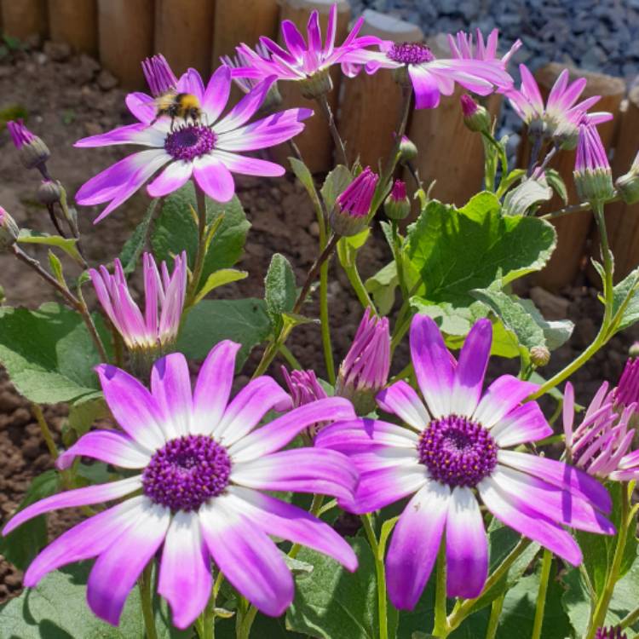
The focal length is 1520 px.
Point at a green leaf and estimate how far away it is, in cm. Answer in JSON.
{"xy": [475, 249], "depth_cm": 42.4}
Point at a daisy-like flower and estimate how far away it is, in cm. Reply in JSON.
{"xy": [461, 469], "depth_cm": 30.8}
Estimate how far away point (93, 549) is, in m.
0.28
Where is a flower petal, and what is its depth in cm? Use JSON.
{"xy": [417, 544], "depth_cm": 29.4}
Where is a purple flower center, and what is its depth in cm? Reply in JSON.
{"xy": [187, 473], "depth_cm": 29.8}
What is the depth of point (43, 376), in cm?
41.8
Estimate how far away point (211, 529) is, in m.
0.28
